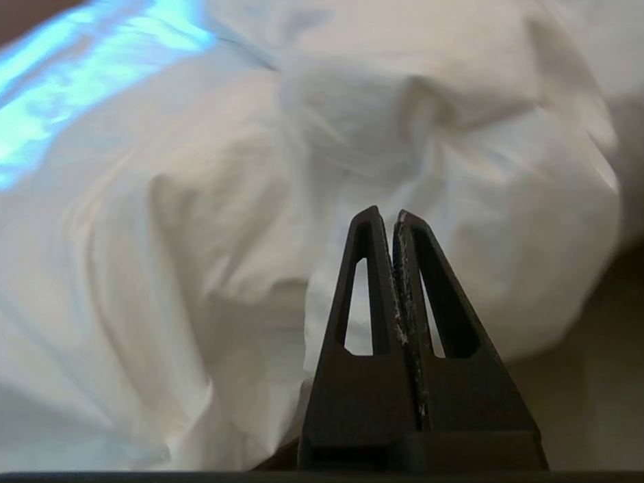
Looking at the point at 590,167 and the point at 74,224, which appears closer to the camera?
the point at 590,167

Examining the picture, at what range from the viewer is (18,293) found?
323mm

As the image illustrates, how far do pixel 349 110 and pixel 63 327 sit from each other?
0.228m

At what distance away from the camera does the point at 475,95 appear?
21.9 cm

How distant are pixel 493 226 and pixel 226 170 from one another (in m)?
0.185

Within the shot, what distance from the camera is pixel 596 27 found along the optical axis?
0.431 m

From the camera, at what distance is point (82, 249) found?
1.038ft

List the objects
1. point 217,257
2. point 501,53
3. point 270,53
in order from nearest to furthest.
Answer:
point 501,53, point 217,257, point 270,53

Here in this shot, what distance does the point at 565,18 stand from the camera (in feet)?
1.466

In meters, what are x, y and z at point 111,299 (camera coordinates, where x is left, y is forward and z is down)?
(0.137, 0.303, 0.038)

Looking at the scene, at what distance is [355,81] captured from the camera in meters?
0.231

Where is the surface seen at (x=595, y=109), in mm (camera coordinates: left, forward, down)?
(-176, 269, -85)

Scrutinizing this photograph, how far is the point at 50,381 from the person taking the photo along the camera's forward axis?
0.965 feet

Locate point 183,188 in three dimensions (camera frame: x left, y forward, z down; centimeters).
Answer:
(9.2, 30.9, -3.6)

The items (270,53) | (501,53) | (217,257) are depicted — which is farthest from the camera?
(270,53)

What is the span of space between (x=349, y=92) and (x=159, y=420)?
227 mm

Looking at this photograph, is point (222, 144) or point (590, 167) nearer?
point (590, 167)

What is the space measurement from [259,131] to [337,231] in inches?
3.92

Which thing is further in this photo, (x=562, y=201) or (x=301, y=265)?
(x=301, y=265)

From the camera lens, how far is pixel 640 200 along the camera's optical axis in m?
0.485

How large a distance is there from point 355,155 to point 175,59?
0.607 m

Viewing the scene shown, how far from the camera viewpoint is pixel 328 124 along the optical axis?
25.0 centimetres

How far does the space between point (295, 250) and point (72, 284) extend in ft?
0.487
